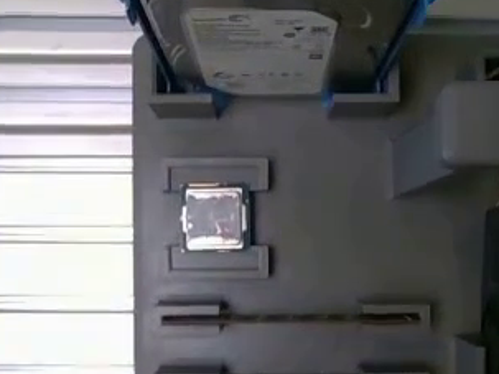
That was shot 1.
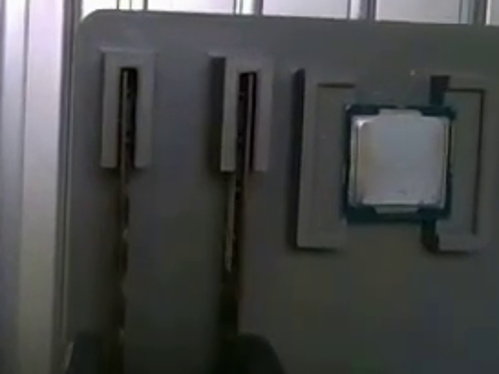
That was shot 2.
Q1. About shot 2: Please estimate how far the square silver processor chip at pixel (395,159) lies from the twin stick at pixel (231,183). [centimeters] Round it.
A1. 5

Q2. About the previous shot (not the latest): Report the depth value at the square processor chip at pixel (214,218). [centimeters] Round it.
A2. 35

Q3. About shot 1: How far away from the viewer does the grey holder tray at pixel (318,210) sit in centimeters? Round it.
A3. 36

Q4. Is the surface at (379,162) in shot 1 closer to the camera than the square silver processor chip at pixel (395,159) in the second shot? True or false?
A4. False.

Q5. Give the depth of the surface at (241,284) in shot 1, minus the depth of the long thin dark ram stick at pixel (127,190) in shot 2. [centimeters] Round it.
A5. 12

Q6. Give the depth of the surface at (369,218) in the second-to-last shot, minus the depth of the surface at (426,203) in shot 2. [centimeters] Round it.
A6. 11

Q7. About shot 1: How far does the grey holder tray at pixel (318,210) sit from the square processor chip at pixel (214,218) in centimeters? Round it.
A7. 6

